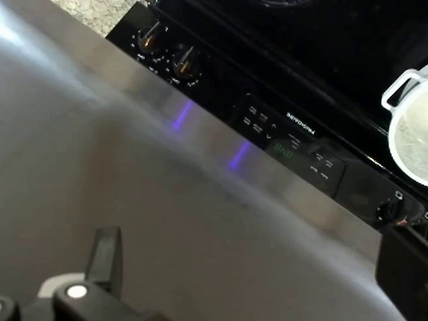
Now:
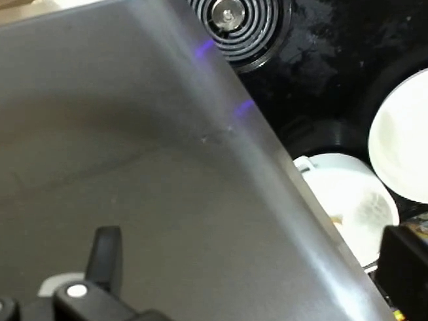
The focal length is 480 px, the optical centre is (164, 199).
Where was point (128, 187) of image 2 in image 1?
[32, 173]
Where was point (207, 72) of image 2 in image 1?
[54, 49]
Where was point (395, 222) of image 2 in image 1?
out of view
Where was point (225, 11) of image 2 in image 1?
out of view
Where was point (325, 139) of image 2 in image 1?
out of view
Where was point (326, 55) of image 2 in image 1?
out of view
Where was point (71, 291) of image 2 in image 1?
on the gripper
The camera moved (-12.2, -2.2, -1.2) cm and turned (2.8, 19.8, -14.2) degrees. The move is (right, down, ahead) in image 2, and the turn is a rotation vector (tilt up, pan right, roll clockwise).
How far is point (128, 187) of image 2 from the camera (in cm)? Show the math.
Match in image 1: (32, 173)
Lens distortion: small
With the camera's turn undone = (32, 173) rotated by (-2.8, -19.8, 14.2) degrees = (-161, 134)
Parallax in x = -161 - 128 = -289 px
Pixels from centre = -161 - 164 = -325 px
Depth = (focal length * move right - pixels from centre * move ahead) / parallax = (480 * (-12.2) - (-325) * (-1.2)) / (-289) = (-5856 - 390) / (-289) = -6246 / (-289) = 21.6 cm
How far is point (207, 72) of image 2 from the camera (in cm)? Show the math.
Match in image 1: (54, 49)
Lens distortion: small
With the camera's turn undone = (54, 49) rotated by (-2.8, -19.8, 14.2) degrees = (-93, 8)
Parallax in x = -93 - 207 = -300 px
Pixels from centre = -93 - 164 = -257 px
Depth = (focal length * move right - pixels from centre * move ahead) / parallax = (480 * (-12.2) - (-257) * (-1.2)) / (-300) = (-5856 - 308.4) / (-300) = -6164.4 / (-300) = 20.5 cm
